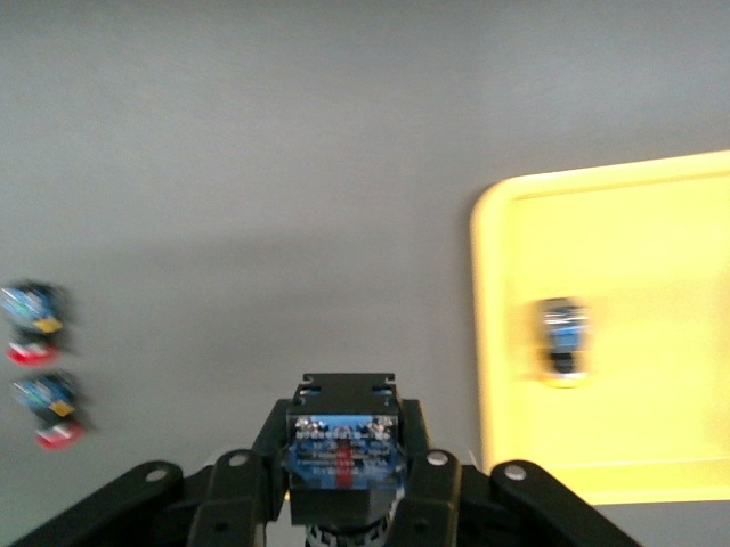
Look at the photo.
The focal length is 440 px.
For this photo, is the yellow-capped button at (564, 339) or pixel (245, 419) closer to the camera? yellow-capped button at (564, 339)
For this photo, is pixel (569, 154) or pixel (32, 405) closer to the camera? pixel (569, 154)
For this photo, is pixel (162, 414) or pixel (410, 243) closer to the camera? pixel (410, 243)
For this photo, is pixel (671, 423) or pixel (241, 42) closer to the camera? pixel (241, 42)
What is the Euclidean distance between pixel (410, 243) and the yellow-capped button at (564, 339) in centimeters? Round it. Leave out the unit. 15
How far is pixel (245, 419) away from pixel (241, 42) in centimeters? Round it. Leave out the unit. 37
